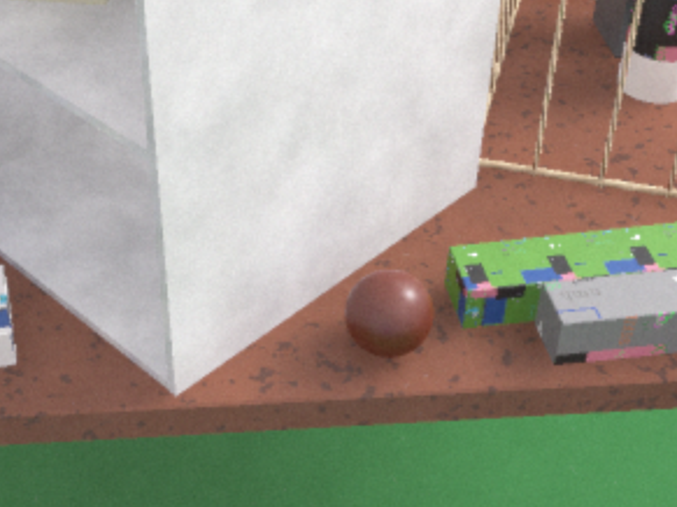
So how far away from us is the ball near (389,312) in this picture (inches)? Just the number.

30.1

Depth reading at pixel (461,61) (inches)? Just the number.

33.2

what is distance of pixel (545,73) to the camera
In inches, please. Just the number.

42.3

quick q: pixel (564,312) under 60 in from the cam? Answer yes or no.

yes

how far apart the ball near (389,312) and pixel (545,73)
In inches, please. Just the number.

15.5

